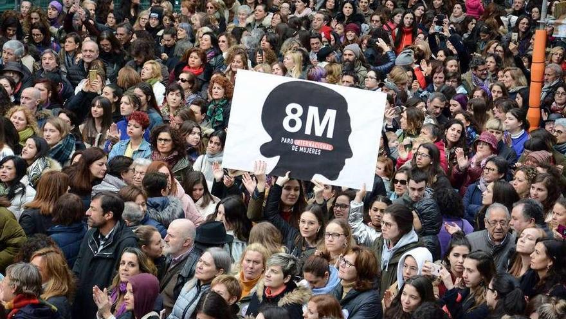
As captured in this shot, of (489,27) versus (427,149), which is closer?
(427,149)

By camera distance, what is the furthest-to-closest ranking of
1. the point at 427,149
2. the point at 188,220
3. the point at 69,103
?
the point at 69,103 → the point at 427,149 → the point at 188,220

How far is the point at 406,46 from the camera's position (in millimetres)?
17953

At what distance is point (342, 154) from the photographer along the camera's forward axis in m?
10.2

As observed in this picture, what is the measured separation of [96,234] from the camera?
9.03 m

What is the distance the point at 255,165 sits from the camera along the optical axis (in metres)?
10.2

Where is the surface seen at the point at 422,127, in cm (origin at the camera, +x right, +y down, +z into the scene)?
(150, -34, 1248)

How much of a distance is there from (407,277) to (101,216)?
7.84ft

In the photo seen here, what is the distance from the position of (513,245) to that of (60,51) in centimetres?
892

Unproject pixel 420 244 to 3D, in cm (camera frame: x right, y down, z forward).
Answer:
(108, 67, 912)

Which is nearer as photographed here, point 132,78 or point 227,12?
point 132,78

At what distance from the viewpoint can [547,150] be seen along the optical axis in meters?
11.8

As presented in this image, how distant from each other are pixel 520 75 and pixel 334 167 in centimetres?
609

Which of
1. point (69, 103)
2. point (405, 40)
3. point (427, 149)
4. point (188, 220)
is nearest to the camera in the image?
point (188, 220)

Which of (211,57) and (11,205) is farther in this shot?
(211,57)

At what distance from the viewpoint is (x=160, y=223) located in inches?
383

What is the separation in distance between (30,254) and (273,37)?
8916 millimetres

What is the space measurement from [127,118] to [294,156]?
133 inches

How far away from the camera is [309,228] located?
9406 mm

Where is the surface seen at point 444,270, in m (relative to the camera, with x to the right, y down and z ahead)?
(1.20, 0.83, 8.64)

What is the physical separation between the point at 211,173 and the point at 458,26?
8.93 meters

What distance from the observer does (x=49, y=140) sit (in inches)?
460

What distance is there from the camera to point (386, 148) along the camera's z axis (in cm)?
1266
